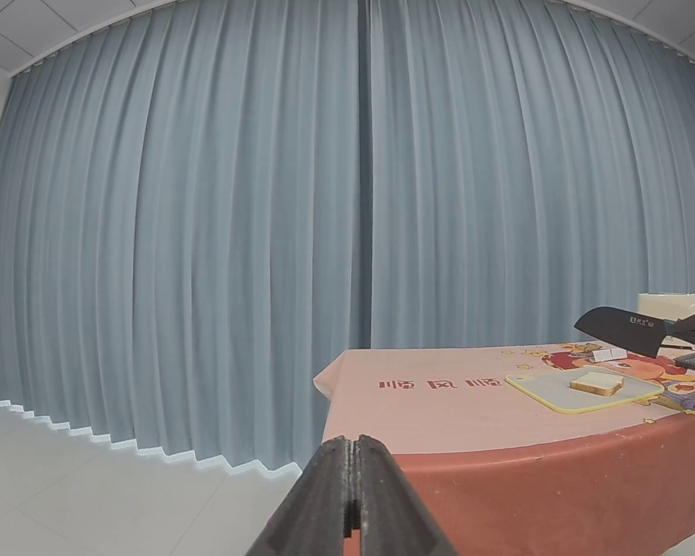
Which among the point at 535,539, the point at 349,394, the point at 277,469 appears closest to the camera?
the point at 535,539

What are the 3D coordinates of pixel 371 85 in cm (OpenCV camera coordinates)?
(12.0, -94.9, 134.9)

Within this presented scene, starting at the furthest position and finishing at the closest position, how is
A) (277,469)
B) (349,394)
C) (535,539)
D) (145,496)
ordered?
(277,469)
(145,496)
(349,394)
(535,539)

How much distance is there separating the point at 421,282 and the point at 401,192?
16.63 inches

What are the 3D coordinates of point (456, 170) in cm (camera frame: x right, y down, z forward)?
(51.1, -50.6, 133.8)

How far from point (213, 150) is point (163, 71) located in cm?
72.0

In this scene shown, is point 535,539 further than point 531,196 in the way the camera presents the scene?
No

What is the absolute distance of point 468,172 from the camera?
133.9cm

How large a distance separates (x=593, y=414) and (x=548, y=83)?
1.812m

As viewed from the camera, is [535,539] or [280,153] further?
[280,153]

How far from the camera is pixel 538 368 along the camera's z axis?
1.930 feet

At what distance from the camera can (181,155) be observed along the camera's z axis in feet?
4.610

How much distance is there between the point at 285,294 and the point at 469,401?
105.0cm

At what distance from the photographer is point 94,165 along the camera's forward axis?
140.9cm

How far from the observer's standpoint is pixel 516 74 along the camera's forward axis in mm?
1352

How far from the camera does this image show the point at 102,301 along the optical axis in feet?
4.522

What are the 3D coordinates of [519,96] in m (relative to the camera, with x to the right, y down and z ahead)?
(0.910, -0.968, 1.348)

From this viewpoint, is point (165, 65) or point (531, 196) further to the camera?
point (165, 65)

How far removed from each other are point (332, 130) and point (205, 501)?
5.845 feet

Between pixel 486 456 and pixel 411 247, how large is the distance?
3.673 feet

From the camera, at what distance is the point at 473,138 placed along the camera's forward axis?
4.440ft

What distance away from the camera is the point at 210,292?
1.392 m

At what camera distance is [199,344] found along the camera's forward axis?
1373mm
